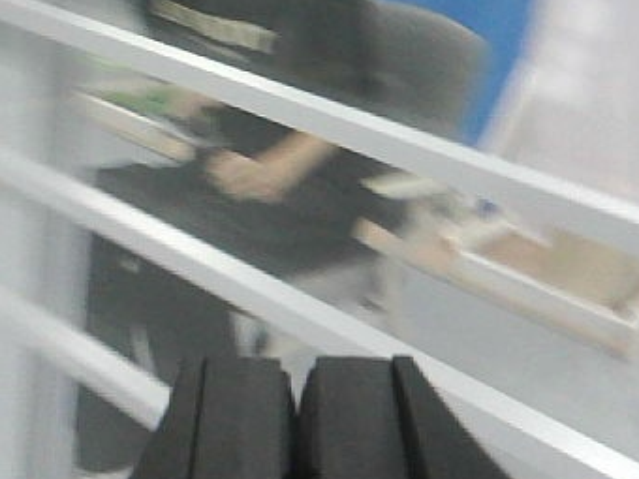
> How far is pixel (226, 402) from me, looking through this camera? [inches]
4.2 in.
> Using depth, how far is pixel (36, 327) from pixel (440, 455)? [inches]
14.6 in.
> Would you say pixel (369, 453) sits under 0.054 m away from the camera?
No.
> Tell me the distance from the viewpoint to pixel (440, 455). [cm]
9.9 cm.
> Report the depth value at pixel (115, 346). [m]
0.423 m.
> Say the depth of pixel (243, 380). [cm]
11.2 cm.
